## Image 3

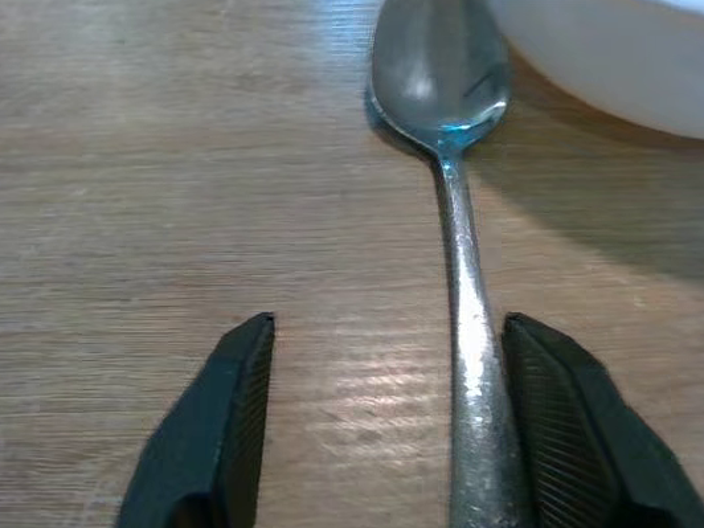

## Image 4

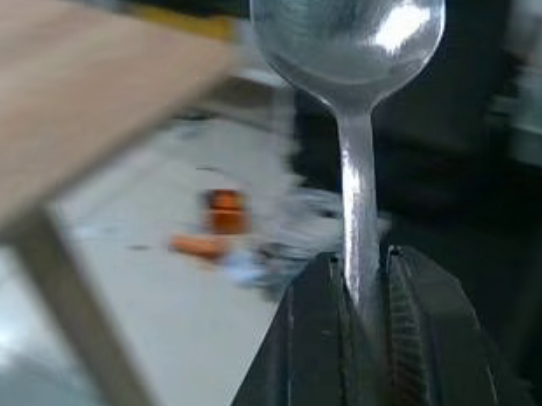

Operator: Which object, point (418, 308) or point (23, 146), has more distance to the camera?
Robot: Point (23, 146)
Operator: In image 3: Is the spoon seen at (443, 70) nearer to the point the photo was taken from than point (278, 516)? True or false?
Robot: False
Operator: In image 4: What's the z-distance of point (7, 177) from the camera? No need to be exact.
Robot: About 389 millimetres
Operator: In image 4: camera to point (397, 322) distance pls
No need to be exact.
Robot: About 90 millimetres
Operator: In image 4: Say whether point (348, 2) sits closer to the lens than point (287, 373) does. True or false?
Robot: False
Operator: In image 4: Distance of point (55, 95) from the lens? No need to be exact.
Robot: About 469 millimetres
